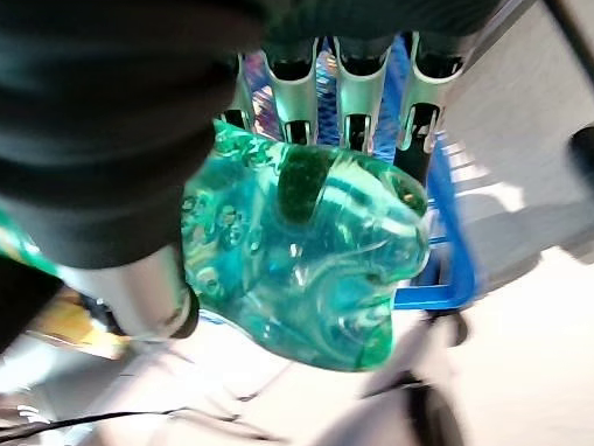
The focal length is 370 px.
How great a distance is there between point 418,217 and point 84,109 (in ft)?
0.280

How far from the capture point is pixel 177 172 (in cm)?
6.1

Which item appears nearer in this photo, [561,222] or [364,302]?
[364,302]

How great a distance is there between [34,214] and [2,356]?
23.2cm

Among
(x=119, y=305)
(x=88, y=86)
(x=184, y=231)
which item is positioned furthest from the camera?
(x=184, y=231)

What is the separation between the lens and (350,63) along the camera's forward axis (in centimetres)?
13.0

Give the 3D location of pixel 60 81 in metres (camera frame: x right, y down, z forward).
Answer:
(-0.027, -0.016, 0.043)

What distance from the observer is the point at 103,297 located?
0.256 ft

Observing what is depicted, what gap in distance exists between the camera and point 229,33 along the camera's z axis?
0.053 m

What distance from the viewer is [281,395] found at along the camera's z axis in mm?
854

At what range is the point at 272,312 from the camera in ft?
0.364

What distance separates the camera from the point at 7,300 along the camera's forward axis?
0.224 m

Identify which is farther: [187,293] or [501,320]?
[501,320]

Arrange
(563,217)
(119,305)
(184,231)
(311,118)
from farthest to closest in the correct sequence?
(563,217) → (311,118) → (184,231) → (119,305)

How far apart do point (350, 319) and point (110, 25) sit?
92mm

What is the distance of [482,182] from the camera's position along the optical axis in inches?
25.04

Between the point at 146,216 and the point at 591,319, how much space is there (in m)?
0.804

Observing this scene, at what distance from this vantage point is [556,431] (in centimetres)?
67.1

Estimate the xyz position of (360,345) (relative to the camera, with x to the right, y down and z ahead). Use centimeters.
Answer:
(1.9, 3.7, 11.0)

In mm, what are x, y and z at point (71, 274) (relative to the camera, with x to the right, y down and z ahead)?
(-44, 10, 72)

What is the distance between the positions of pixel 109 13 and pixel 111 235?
36mm

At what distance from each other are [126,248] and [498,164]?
669mm

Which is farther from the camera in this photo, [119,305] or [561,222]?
[561,222]
